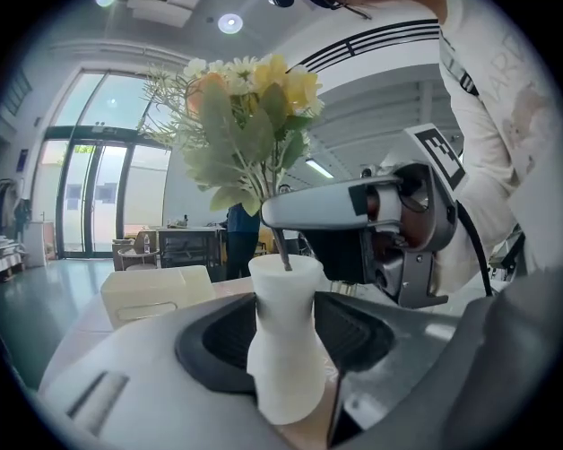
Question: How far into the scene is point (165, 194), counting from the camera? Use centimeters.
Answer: approximately 222.0 centimeters

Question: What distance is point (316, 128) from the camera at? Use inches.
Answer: approximately 79.1 inches

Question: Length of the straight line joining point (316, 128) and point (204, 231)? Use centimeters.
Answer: approximately 239.1 centimeters

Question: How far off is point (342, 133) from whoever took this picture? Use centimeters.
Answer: approximately 201.1 centimeters

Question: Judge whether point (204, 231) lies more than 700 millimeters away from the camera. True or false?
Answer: true

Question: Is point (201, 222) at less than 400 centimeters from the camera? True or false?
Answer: true

